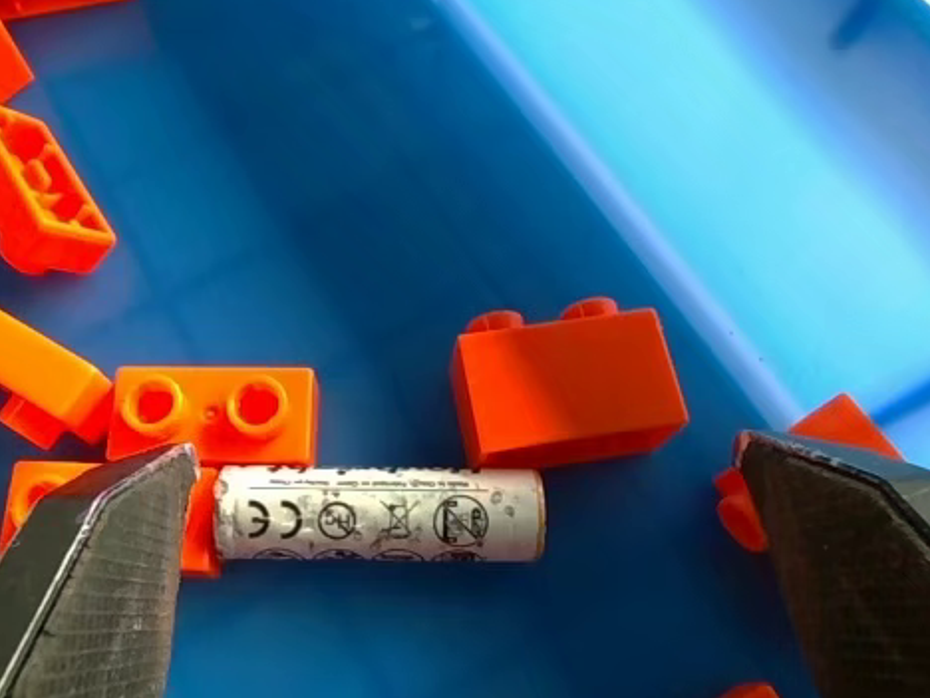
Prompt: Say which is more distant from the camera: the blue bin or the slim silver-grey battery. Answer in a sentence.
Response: Between the blue bin and the slim silver-grey battery, the object deeper in the scene is the blue bin.

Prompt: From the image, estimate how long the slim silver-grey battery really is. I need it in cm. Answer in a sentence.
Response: The longest measurement of the slim silver-grey battery is around 4.6 cm.

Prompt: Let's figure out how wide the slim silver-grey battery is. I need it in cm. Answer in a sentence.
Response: The real-world width of the slim silver-grey battery is close to 1.3 cm.

